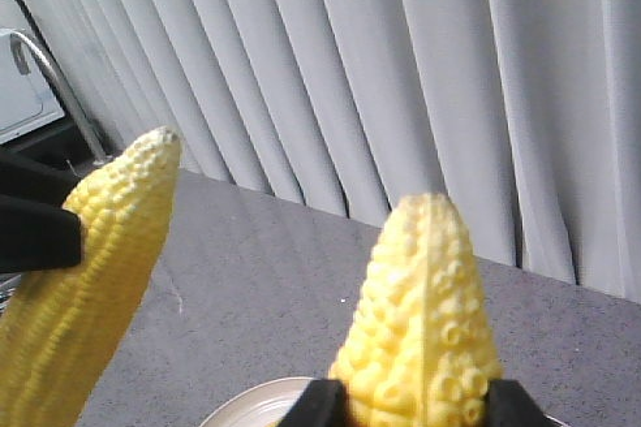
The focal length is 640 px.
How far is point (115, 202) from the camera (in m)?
0.255
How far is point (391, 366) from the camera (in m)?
0.109
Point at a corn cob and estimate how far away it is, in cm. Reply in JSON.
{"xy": [65, 322], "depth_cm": 26.9}
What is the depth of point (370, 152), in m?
1.005
